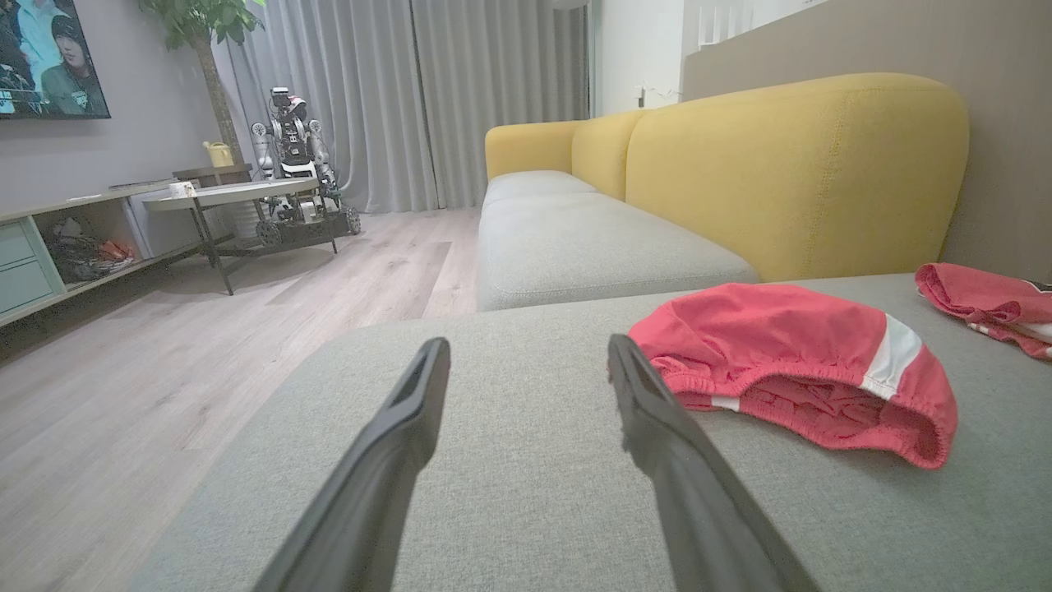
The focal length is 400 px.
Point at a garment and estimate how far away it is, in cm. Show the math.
Position in the image: (786, 354)
Endpoints: (780, 425), (817, 292)
Apparent span = sqrt((817 - 780)^2 + (425 - 292)^2) = 138 px
Actual span: about 10.8 cm
Depth = focal length * actual span / apparent span = 400 * 10.8 / 138 = 31.3 cm
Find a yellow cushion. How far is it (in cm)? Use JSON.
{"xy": [805, 171], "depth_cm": 70.7}
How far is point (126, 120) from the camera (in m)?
2.229
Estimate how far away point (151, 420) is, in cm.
101.6
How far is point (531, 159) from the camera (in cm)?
290.9
